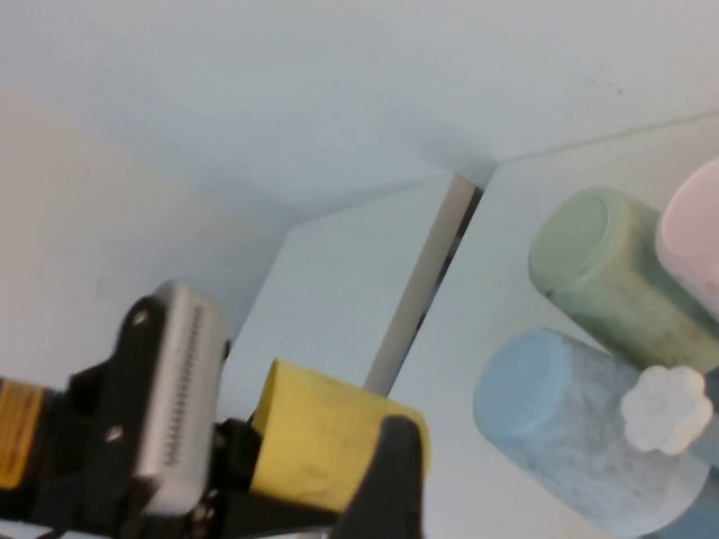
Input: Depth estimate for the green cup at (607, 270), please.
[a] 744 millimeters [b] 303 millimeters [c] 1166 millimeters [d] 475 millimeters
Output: [b] 303 millimeters
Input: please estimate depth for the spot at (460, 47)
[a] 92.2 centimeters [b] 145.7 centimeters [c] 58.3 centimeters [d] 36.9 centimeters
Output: [c] 58.3 centimeters
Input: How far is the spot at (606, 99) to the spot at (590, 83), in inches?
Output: 0.8 inches
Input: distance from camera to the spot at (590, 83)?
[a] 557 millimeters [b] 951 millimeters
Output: [a] 557 millimeters
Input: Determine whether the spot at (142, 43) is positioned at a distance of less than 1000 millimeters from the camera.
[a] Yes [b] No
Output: [a] Yes
